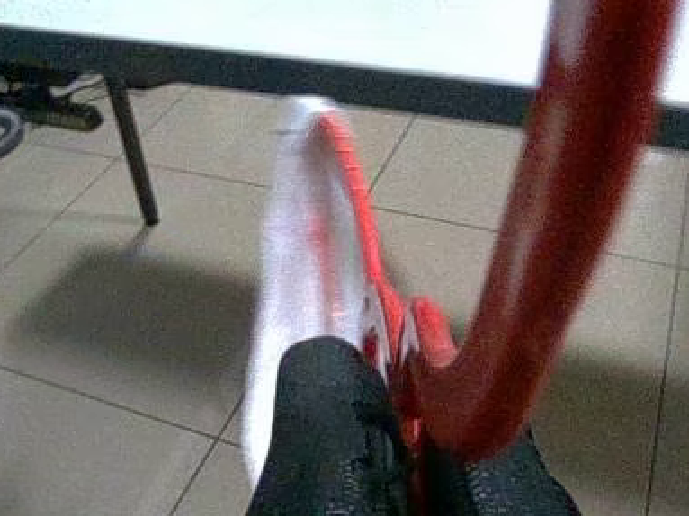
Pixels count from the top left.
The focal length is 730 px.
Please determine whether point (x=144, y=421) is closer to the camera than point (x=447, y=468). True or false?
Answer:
False.
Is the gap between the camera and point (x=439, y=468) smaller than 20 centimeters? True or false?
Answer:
True.
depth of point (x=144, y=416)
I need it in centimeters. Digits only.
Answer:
98.4
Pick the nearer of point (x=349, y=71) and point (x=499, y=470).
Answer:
point (x=499, y=470)
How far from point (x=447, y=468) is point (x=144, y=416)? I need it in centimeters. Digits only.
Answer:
98.0
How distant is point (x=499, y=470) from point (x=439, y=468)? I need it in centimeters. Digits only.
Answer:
0.6
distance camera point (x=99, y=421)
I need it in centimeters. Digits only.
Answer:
98.2
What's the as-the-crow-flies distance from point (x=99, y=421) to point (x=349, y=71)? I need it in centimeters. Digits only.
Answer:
87.0
